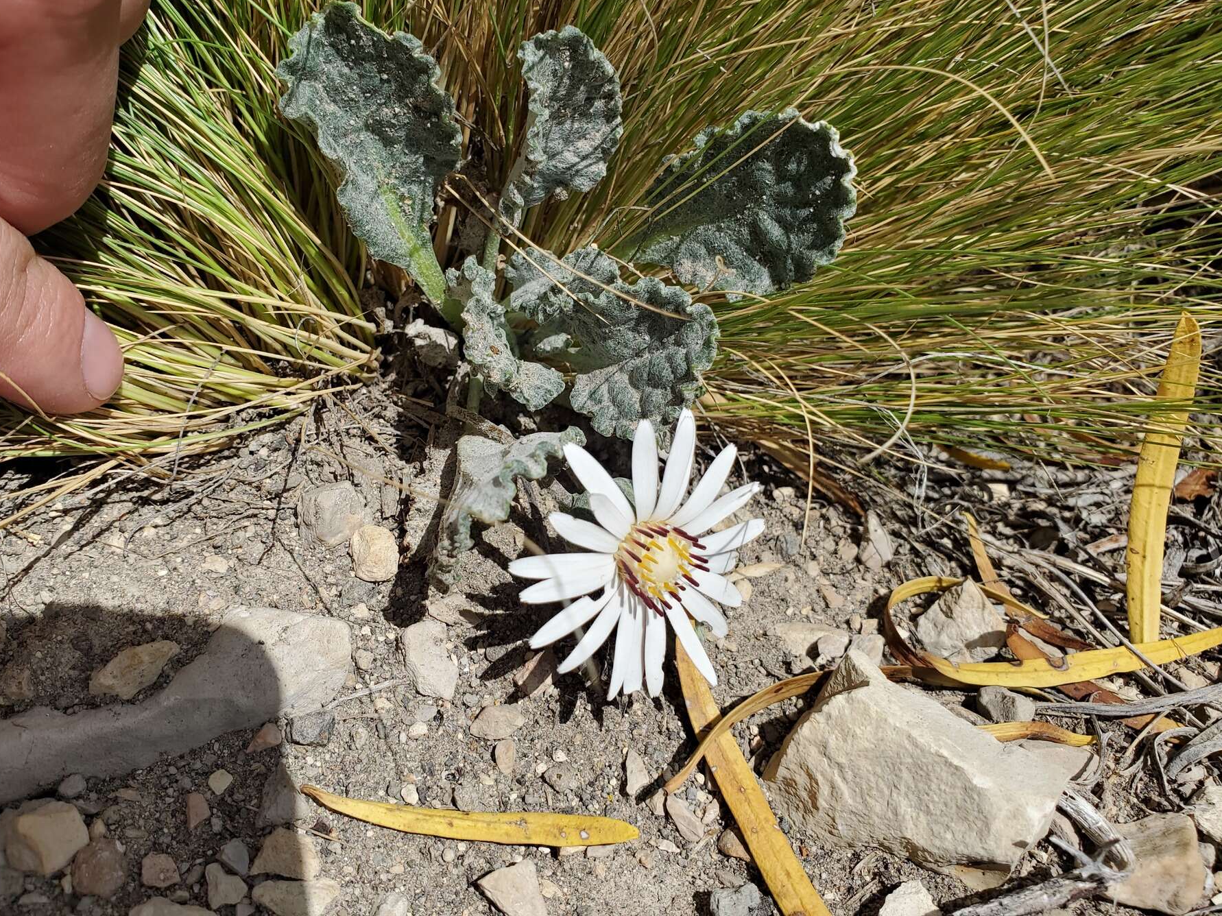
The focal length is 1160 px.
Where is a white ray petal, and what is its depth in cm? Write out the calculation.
Location: (677, 465)
Edge pixels: (663, 519), (688, 409)
Span in pixels = √((688 − 663)² + (519 − 409)²) = 113 px
Physical span ≈ 1.5 cm
Depth = focal length × physical span ÷ span in pixels = 1160 × 1.5 ÷ 113 = 15.4 cm
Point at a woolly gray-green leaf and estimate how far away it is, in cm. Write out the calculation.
Location: (376, 131)
Edge pixels: (330, 5), (440, 303)
Span in pixels = √((440 − 330)² + (303 − 5)²) = 318 px
Physical span ≈ 4.5 cm
Depth = focal length × physical span ÷ span in pixels = 1160 × 4.5 ÷ 318 = 16.4 cm
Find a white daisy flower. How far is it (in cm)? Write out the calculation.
Location: (642, 561)
Edge pixels: (566, 670), (692, 417)
Span in pixels = √((692 − 566)² + (670 − 417)²) = 283 px
Physical span ≈ 3.8 cm
Depth = focal length × physical span ÷ span in pixels = 1160 × 3.8 ÷ 283 = 15.6 cm
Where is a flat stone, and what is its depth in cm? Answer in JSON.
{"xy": [151, 727], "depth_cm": 15.2}
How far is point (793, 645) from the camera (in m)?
0.18
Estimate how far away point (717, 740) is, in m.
0.17
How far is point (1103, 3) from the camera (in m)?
0.18
